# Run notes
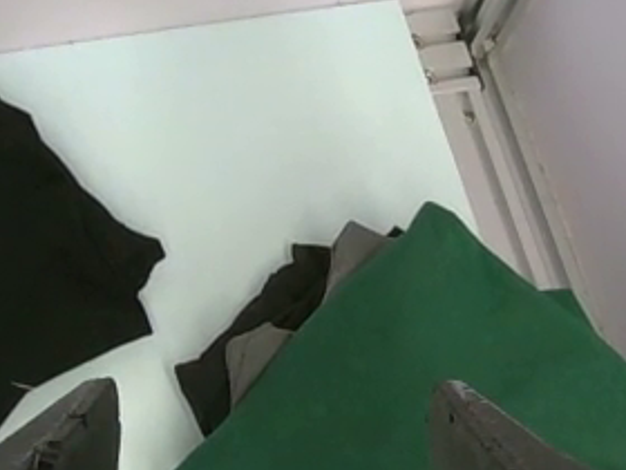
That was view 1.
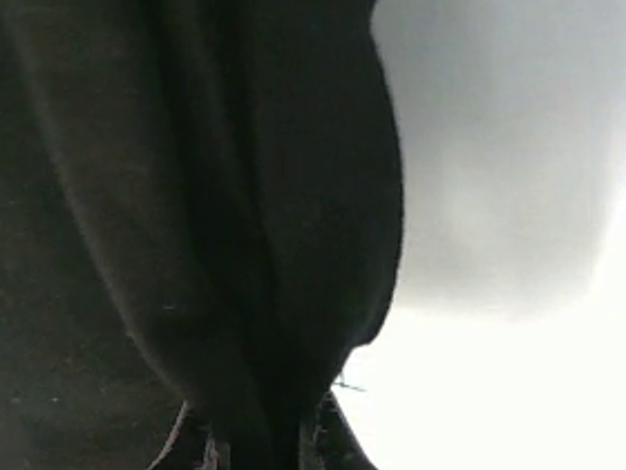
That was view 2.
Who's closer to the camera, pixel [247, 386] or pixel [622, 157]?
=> pixel [247, 386]
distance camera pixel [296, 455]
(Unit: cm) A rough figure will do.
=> 11
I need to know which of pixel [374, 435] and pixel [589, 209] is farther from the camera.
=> pixel [374, 435]
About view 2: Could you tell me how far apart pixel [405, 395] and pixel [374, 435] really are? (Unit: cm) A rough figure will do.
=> 2
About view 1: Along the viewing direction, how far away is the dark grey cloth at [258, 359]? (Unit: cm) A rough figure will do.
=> 44
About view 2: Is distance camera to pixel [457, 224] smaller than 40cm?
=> Yes.
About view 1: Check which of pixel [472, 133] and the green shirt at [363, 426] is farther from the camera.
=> pixel [472, 133]
